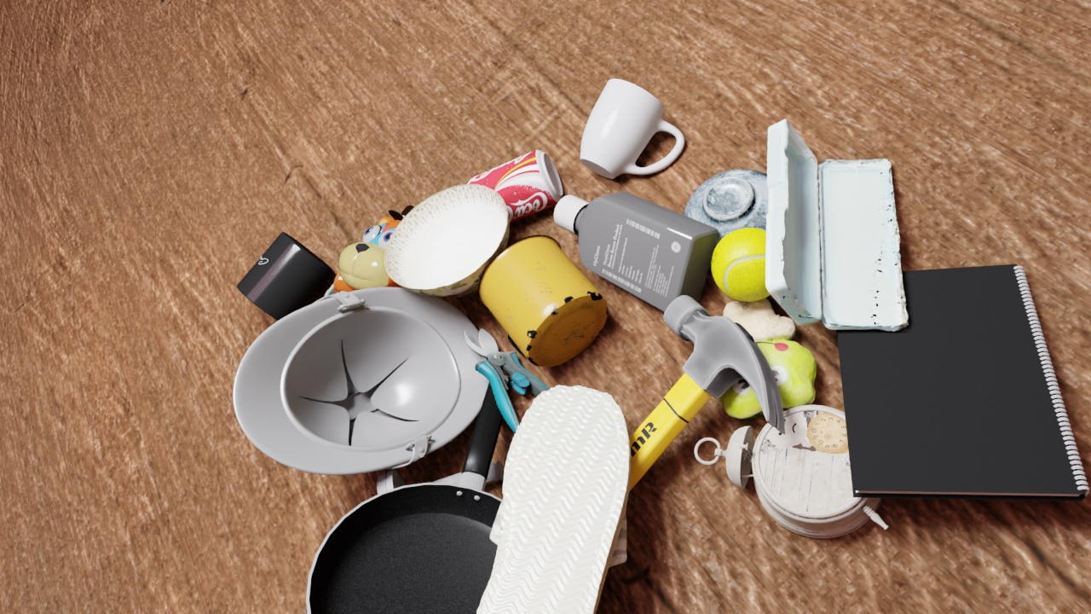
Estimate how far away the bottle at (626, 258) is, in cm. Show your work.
Endpoints: (554, 211), (708, 275)
Physical size: about 16.6 cm
Size in the image = sqrt((708 - 554)^2 + (275 - 211)^2) = 167 px
Focal length: about 780 px
Depth = focal length * physical size / size in the image = 780 * 16.6 / 167 = 77.5 cm
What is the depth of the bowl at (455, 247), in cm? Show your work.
Endpoints: (388, 243), (507, 243)
Physical size: about 12.7 cm
Size in the image = 507 - 388 = 119 px
Depth = focal length * physical size / size in the image = 780 * 12.7 / 119 = 83.2 cm
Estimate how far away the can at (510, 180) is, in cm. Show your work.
Endpoints: (468, 183), (542, 151)
Physical size: about 9.1 cm
Size in the image = sqrt((542 - 468)^2 + (183 - 151)^2) = 81 px
Depth = focal length * physical size / size in the image = 780 * 9.1 / 81 = 87.6 cm
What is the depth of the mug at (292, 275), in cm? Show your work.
Endpoints: (314, 253), (264, 312)
Physical size: about 9.7 cm
Size in the image = sqrt((314 - 264)^2 + (312 - 253)^2) = 77 px
Depth = focal length * physical size / size in the image = 780 * 9.7 / 77 = 98.3 cm
